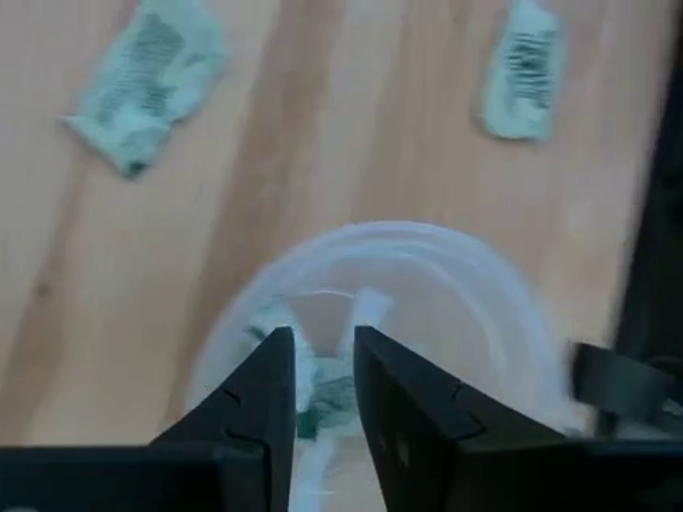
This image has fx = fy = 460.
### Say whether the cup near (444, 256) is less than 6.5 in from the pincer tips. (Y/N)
Y

